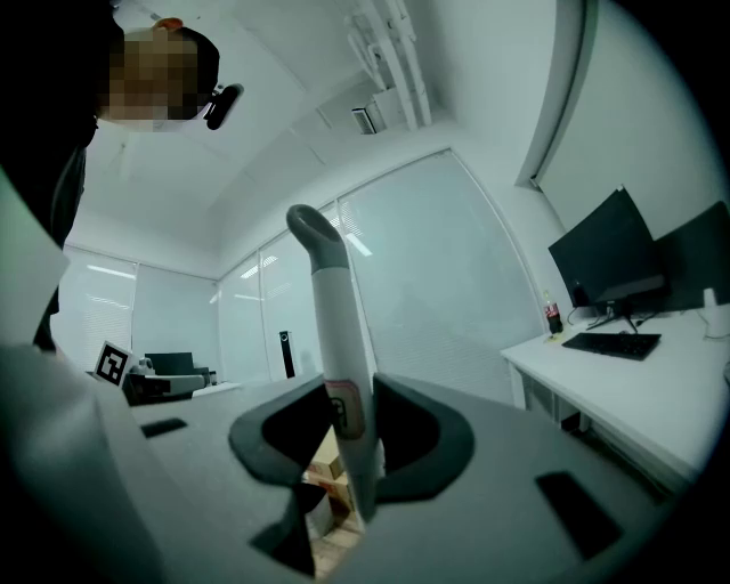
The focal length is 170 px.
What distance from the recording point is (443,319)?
1.034 metres

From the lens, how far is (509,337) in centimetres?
85.2

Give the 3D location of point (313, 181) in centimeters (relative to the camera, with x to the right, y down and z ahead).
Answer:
(-54.4, -119.8, 167.1)

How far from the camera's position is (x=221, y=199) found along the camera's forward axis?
2.075 metres

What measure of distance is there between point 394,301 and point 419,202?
2.574ft

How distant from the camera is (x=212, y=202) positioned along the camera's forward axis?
6.722ft

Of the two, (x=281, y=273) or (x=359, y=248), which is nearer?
(x=359, y=248)

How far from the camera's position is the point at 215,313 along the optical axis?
2.032 metres

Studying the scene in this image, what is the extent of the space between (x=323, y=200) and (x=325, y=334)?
178.5 cm

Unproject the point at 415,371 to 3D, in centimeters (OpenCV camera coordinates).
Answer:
(35.0, 53.0, 105.1)

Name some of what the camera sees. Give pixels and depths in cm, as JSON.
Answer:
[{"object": "handle", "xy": [333, 332], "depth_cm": 7.9}]

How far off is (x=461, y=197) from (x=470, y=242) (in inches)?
14.33

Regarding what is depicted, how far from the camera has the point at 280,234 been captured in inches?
68.34

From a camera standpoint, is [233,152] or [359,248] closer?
[359,248]

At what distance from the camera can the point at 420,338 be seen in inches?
42.27

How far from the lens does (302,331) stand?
143.9 centimetres

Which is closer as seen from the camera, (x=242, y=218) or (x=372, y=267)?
(x=372, y=267)

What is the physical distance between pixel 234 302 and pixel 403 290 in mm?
2075
